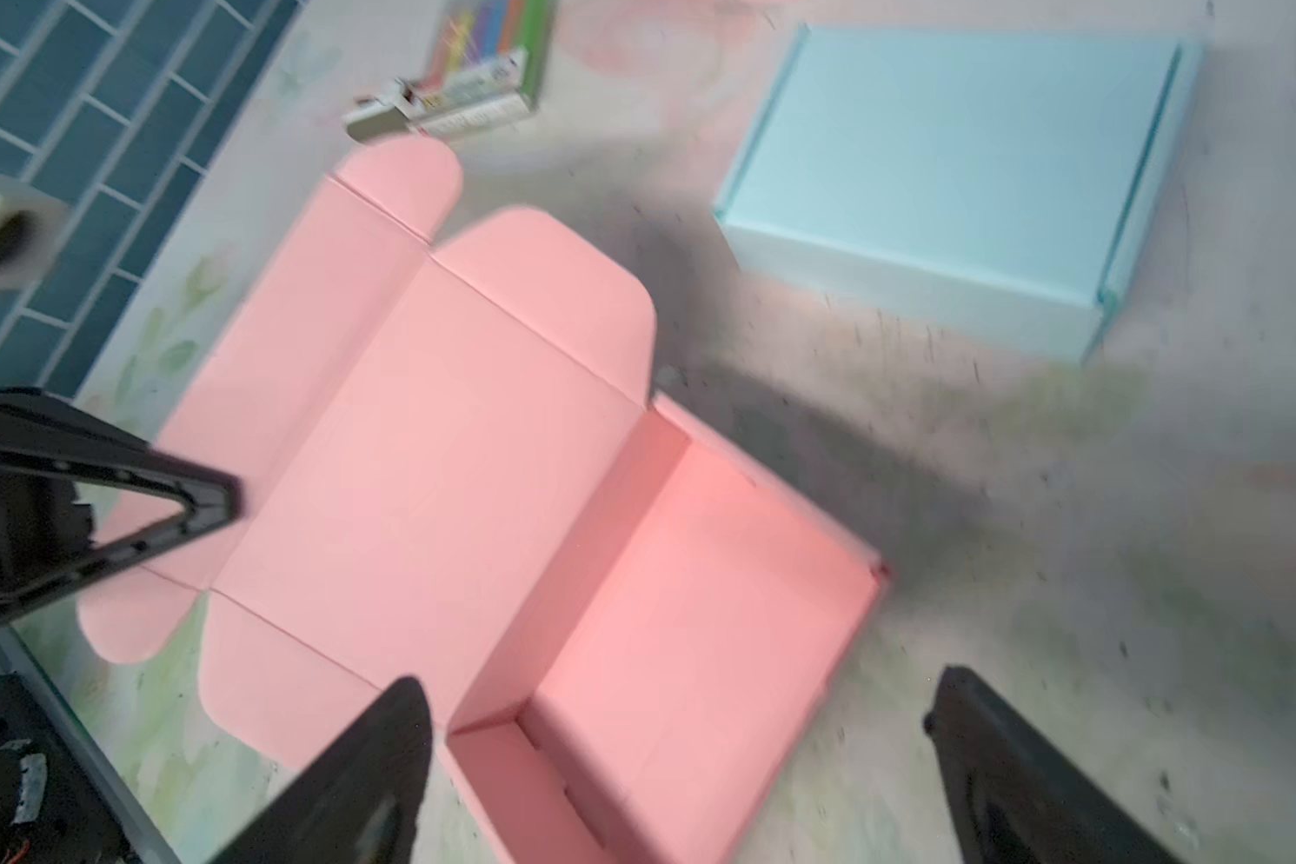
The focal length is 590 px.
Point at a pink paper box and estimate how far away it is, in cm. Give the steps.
Pixel: (505, 532)
Edge pixels: (207, 361), (805, 722)
Size in pixels = √((805 - 207)² + (722 - 361)²) = 699 px
Physical size ≈ 24.8 cm
Depth = focal length × physical size / size in pixels = 590 × 24.8 / 699 = 20.9 cm
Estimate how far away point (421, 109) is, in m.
0.432
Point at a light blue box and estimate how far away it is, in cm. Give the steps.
Pixel: (946, 181)
Edge pixels: (766, 98), (1153, 209)
Size in pixels = √((1153 - 766)² + (209 - 98)²) = 403 px
Physical size ≈ 15.4 cm
Depth = focal length × physical size / size in pixels = 590 × 15.4 / 403 = 22.5 cm
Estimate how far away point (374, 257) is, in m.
0.218
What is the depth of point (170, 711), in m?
0.351
